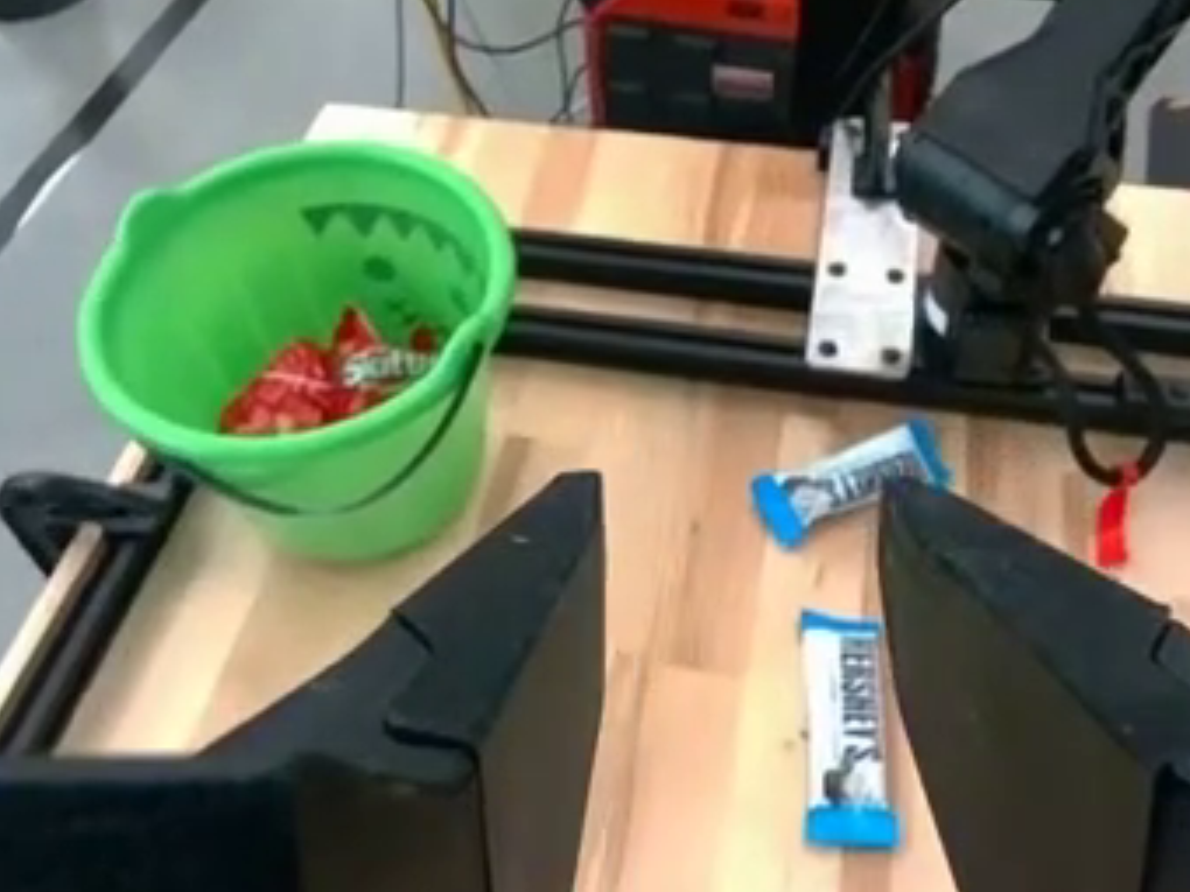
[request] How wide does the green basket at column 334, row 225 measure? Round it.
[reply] Approx. 16 centimeters.
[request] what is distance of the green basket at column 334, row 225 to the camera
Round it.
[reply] Approx. 52 centimeters.
